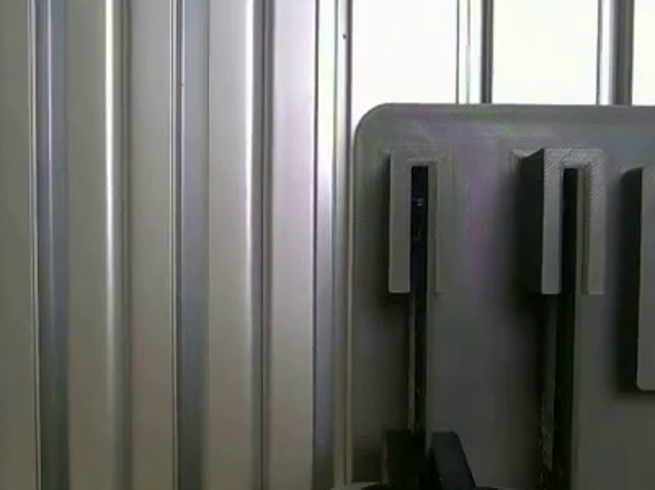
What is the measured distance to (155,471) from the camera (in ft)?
0.612

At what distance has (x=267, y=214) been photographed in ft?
0.612

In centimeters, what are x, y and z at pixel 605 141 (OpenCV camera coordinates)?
(7.5, -2.8, 17.1)

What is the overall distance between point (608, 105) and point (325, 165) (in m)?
0.079

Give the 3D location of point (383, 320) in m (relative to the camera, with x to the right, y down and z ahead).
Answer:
(0.015, 0.021, 0.177)

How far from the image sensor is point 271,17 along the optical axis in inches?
7.35

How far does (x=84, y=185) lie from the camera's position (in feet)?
0.621

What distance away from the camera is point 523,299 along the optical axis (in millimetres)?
171

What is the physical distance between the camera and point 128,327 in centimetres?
18.9

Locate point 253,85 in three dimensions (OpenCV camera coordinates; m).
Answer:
(-0.021, -0.045, 0.187)

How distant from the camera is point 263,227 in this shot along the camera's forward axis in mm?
187

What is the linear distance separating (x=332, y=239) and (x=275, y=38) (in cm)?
5.9

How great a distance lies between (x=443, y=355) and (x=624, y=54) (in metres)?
0.100

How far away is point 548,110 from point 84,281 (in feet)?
0.456

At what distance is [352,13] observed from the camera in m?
0.184

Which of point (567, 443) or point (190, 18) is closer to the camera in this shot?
point (567, 443)

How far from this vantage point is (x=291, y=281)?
185 mm

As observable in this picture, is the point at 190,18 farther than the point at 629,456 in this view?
Yes

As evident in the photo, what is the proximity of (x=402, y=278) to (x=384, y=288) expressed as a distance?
2.6 centimetres

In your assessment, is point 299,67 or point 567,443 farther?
point 299,67

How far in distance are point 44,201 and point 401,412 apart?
11.9 cm
